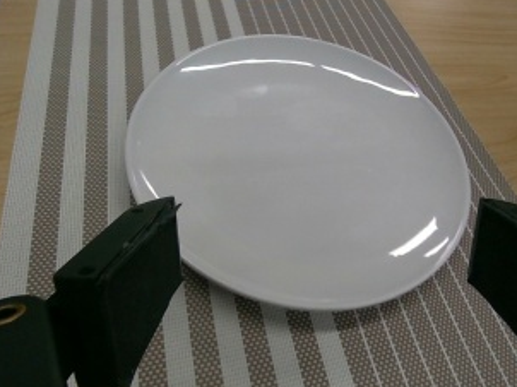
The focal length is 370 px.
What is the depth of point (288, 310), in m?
0.180
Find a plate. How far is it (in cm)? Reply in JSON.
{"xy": [298, 153], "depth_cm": 23.5}
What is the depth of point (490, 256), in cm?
8.6
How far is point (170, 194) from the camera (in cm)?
19.7
